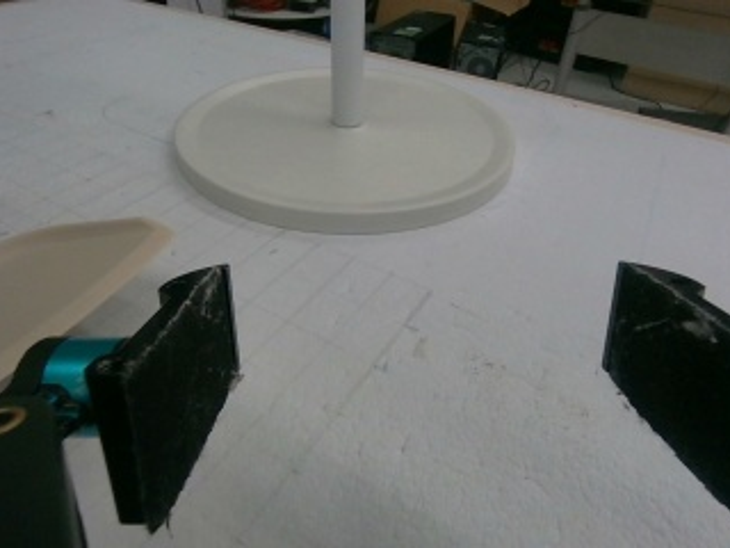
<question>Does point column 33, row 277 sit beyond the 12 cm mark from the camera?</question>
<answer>Yep.</answer>
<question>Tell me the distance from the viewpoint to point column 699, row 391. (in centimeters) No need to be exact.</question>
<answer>7 cm.</answer>
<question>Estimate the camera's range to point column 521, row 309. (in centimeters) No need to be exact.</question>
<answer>21 cm.</answer>
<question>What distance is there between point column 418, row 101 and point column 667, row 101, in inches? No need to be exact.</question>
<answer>89 in.</answer>
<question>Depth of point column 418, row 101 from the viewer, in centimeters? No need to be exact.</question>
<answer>34 cm.</answer>
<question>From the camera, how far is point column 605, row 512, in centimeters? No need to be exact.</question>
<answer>14 cm.</answer>
